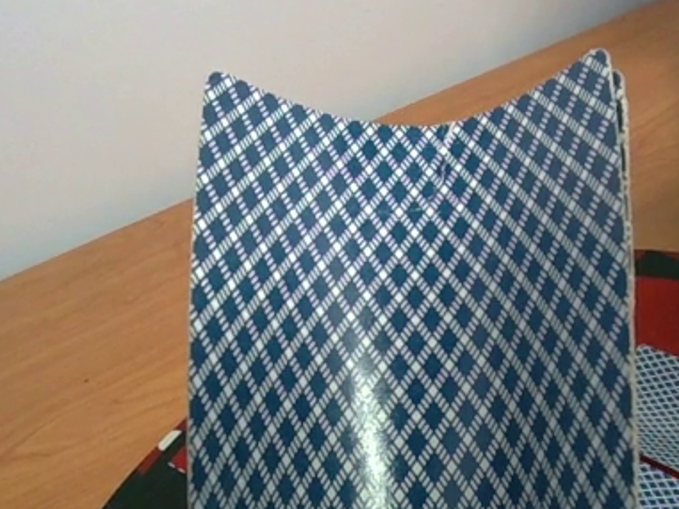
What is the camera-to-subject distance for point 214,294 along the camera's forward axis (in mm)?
72

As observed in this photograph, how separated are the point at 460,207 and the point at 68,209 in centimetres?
55.7

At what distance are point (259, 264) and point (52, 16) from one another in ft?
1.644

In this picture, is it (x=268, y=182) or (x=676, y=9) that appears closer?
(x=268, y=182)

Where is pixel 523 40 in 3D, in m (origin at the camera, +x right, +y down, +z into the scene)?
(0.173, -0.201, 0.650)

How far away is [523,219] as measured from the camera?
7.3cm

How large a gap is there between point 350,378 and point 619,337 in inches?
1.03

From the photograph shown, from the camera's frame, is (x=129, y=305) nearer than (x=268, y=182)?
No

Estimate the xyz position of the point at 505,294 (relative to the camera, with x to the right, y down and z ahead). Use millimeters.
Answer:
(17, 4, 71)

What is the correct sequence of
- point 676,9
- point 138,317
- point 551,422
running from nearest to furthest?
point 551,422 → point 138,317 → point 676,9

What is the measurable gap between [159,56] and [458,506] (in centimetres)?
53.2

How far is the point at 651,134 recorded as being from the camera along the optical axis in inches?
19.30

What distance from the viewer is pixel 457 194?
77mm

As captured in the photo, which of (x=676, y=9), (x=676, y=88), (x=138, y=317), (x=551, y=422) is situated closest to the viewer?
(x=551, y=422)

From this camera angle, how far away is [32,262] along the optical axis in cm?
59.5

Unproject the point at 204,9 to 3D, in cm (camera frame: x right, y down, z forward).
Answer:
(-10.0, -18.3, 53.9)

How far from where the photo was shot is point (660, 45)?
59.1 cm

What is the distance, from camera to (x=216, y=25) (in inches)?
21.57

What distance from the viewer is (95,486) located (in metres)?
0.377

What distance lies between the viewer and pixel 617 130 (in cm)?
7.3

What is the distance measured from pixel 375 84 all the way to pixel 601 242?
0.572 meters

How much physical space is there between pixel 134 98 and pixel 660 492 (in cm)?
45.7

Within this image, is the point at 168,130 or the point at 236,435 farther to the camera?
the point at 168,130
